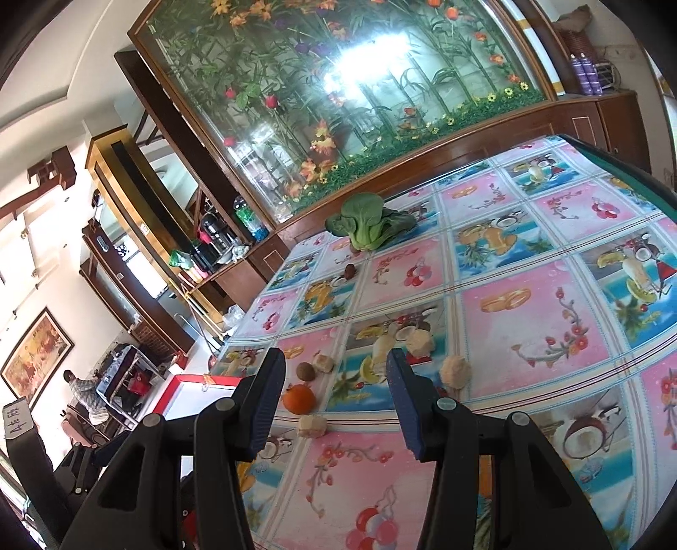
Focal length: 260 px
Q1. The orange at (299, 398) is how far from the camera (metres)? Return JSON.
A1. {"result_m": 0.248}

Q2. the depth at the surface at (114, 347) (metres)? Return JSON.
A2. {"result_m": 3.313}

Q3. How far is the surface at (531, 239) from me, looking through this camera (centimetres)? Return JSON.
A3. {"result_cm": 24.5}

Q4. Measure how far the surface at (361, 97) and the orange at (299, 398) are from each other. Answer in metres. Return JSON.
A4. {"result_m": 1.336}

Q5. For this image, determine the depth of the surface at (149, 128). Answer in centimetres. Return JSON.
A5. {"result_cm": 243.9}

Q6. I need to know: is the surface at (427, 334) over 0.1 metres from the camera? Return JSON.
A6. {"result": true}

